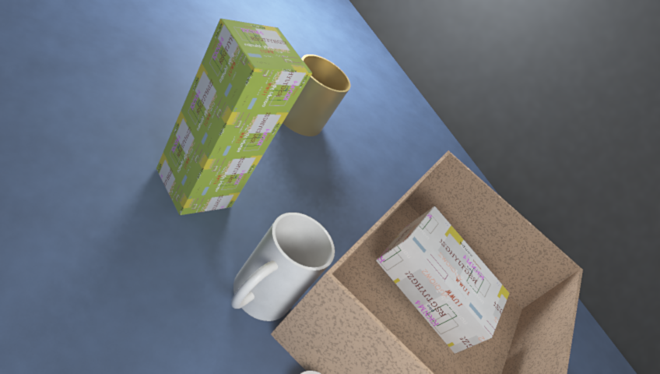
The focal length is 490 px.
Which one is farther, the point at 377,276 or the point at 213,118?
the point at 377,276

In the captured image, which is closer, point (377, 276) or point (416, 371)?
point (416, 371)

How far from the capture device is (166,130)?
642 mm

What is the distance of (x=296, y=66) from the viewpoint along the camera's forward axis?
1.560ft

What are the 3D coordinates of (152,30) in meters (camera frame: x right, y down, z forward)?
(-0.282, -0.247, 0.775)

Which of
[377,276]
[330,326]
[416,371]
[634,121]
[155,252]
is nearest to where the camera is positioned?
[416,371]

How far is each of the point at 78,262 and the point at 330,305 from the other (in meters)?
0.241

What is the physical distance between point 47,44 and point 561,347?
29.26 inches

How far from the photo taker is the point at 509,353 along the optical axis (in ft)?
2.250

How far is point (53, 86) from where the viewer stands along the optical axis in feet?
1.943

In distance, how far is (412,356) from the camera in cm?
43.3

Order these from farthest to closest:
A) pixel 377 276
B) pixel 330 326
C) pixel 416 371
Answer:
pixel 377 276
pixel 330 326
pixel 416 371

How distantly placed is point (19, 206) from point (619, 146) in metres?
0.943

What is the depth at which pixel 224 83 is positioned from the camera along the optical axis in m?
0.469

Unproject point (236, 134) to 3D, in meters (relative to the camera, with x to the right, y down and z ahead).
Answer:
(-0.095, -0.053, 0.496)

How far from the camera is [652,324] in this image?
868 millimetres

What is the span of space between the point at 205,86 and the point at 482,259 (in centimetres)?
51.7

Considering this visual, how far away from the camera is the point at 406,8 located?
1278 mm

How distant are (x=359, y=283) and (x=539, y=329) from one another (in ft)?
0.846

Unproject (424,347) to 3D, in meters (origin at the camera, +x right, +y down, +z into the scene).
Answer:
(0.119, 0.202, 0.614)

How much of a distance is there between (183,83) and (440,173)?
415mm

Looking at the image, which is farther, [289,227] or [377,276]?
[377,276]

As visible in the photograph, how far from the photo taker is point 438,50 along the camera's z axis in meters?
1.204
